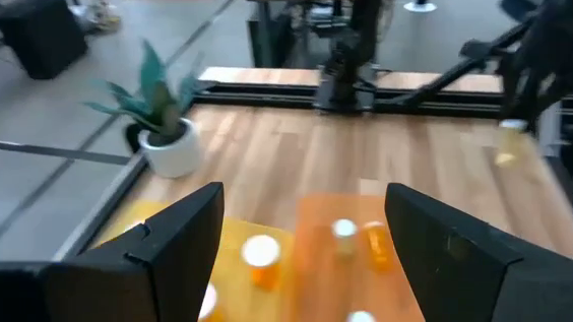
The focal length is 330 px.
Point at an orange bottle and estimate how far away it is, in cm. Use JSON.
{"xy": [375, 229], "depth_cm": 49.2}
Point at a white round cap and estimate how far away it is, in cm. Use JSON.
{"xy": [260, 252], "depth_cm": 41.8}
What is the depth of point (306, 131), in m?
0.711
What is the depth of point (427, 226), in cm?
8.2
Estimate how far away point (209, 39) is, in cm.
344.8
